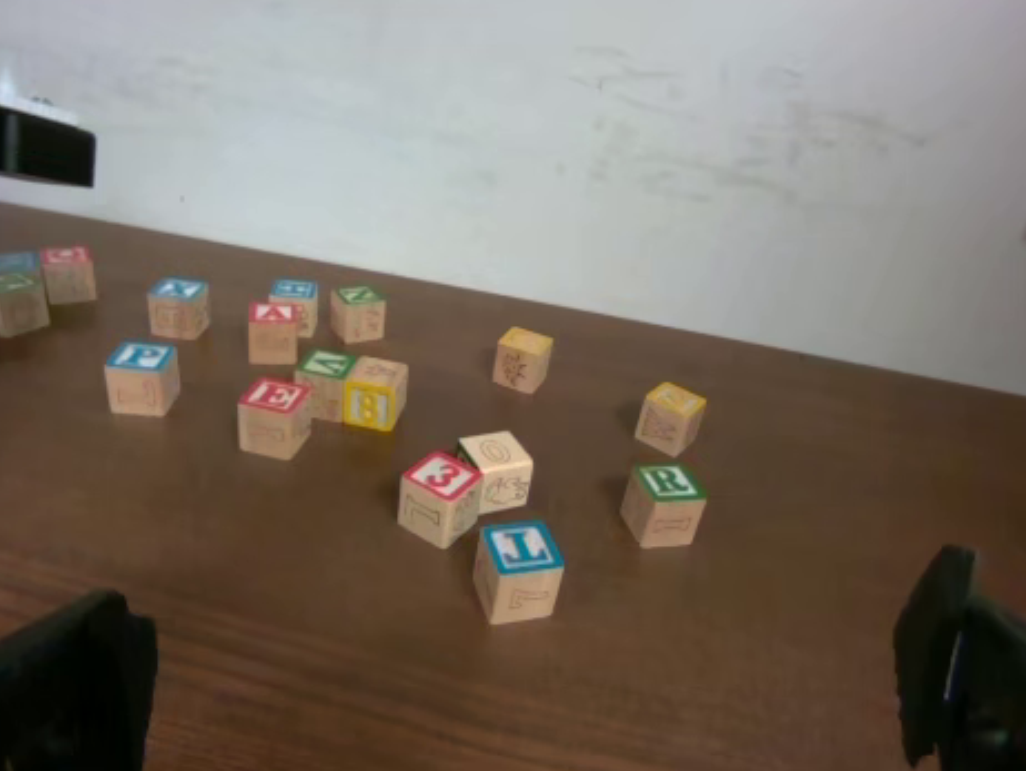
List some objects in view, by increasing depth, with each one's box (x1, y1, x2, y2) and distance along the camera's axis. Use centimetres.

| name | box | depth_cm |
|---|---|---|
| wooden alphabet block | [473, 520, 564, 624] | 30.2 |
| wooden alphabet block | [398, 451, 482, 549] | 33.9 |
| wooden alphabet block | [620, 464, 706, 549] | 36.1 |
| wooden alphabet block | [455, 431, 533, 513] | 36.9 |
| wooden alphabet block | [238, 378, 311, 460] | 38.3 |
| wooden alphabet block | [104, 342, 180, 418] | 39.7 |
| wooden alphabet block | [293, 349, 358, 422] | 42.0 |
| wooden alphabet block | [344, 358, 409, 431] | 42.0 |
| wooden alphabet block | [635, 382, 706, 455] | 44.3 |
| wooden alphabet block | [249, 302, 300, 364] | 47.1 |
| wooden alphabet block | [149, 278, 209, 340] | 47.7 |
| wooden alphabet block | [493, 327, 553, 393] | 48.5 |
| wooden alphabet block | [42, 247, 98, 304] | 50.2 |
| wooden alphabet block | [269, 280, 320, 338] | 50.3 |
| wooden alphabet block | [331, 287, 386, 344] | 51.3 |

